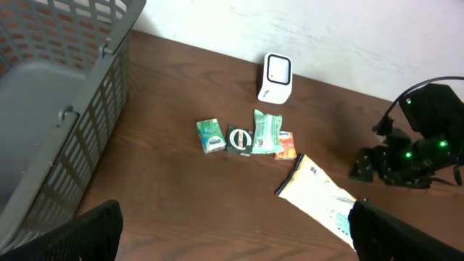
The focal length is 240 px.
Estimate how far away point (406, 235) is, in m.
0.06
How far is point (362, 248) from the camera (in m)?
0.08
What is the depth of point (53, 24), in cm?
45.2
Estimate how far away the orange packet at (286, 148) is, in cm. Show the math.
Real size ≈ 7.3 cm
Edges: (286, 131), (286, 159)
Apparent size = 159 - 131 = 28 px
Depth = focal length · real size / apparent size = 240 · 7.3 / 28 = 62.6 cm
